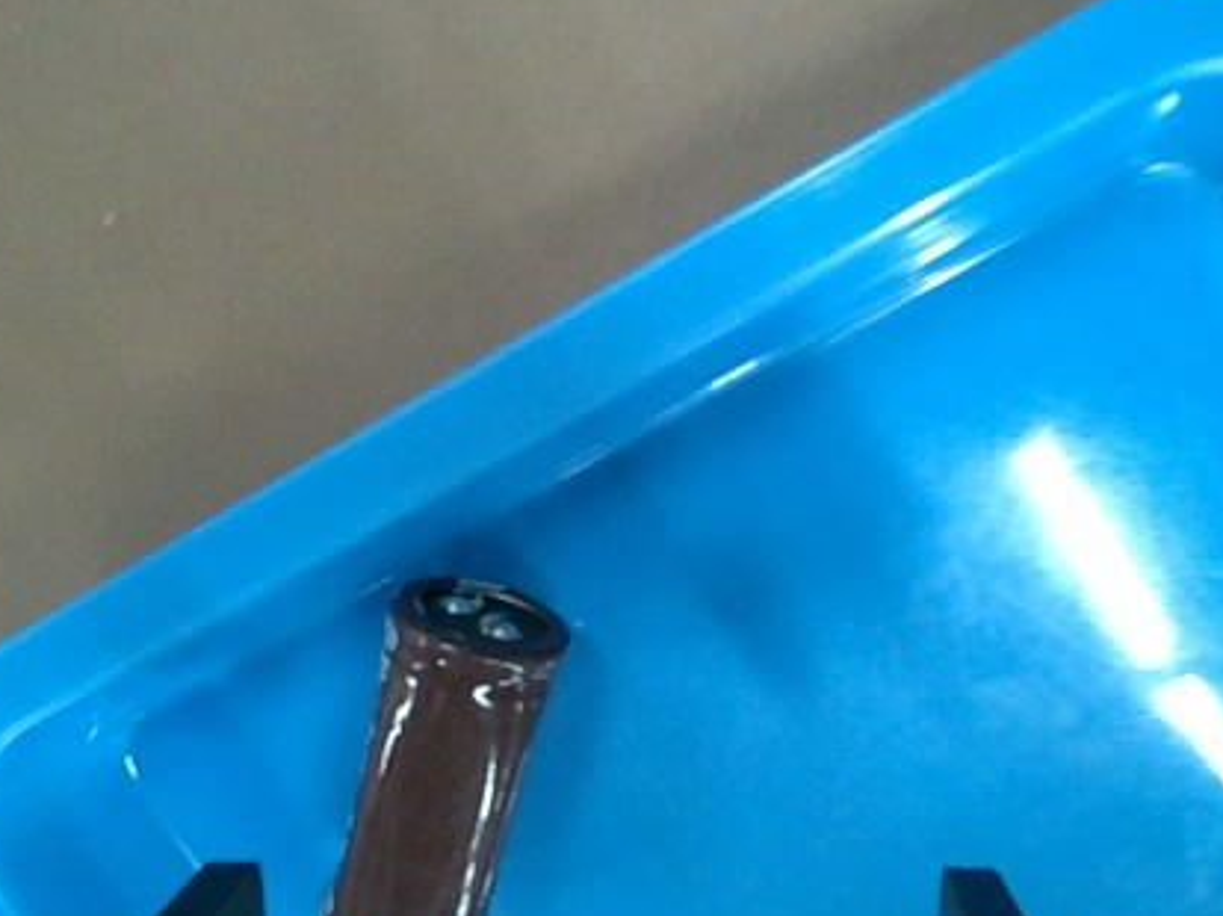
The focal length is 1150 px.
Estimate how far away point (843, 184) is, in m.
0.149
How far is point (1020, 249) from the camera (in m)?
0.177
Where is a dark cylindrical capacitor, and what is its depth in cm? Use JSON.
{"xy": [471, 660], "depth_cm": 17.1}
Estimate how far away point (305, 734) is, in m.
0.205
